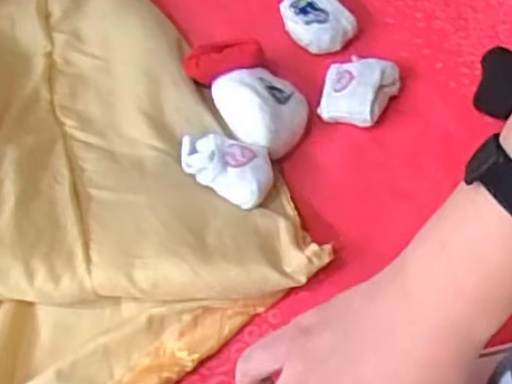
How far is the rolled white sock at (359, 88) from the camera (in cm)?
68.0
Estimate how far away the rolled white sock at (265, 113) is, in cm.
64.8
